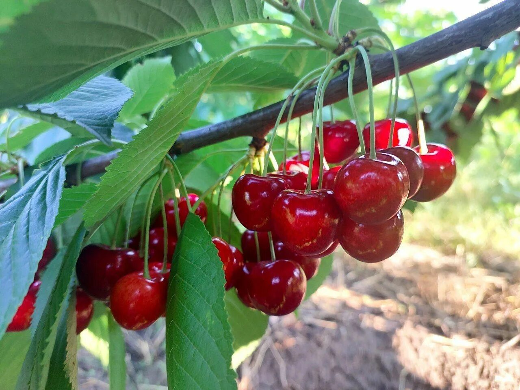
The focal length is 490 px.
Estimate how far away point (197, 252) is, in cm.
16.9
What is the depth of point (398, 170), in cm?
15.0
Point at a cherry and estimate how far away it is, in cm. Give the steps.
Pixel: (371, 188)
Endpoints: (337, 203), (407, 172)
Size in pixels = √((407 - 337)² + (203 - 172)²) = 77 px
Real size ≈ 2.3 cm
Distance = focal length × real size / size in pixels = 490 × 2.3 / 77 = 14.6 cm
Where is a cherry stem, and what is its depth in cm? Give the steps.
Pixel: (419, 120)
Endpoints: (407, 73), (425, 153)
Size in pixels = √((425 - 407)² + (153 - 73)²) = 82 px
Real size ≈ 3.2 cm
Distance = focal length × real size / size in pixels = 490 × 3.2 / 82 = 19.1 cm
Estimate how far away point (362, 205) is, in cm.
15.0
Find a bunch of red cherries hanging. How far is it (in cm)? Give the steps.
Pixel: (332, 209)
Endpoints: (235, 279), (442, 145)
Size in pixels = √((442 - 235)² + (279 - 145)²) = 247 px
Real size ≈ 8.6 cm
Distance = focal length × real size / size in pixels = 490 × 8.6 / 247 = 17.1 cm
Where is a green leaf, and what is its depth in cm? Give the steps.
Pixel: (148, 146)
Endpoints: (87, 225), (215, 63)
Size in pixels = √((215 - 87)² + (225 - 63)²) = 206 px
Real size ≈ 6.8 cm
Distance = focal length × real size / size in pixels = 490 × 6.8 / 206 = 16.2 cm
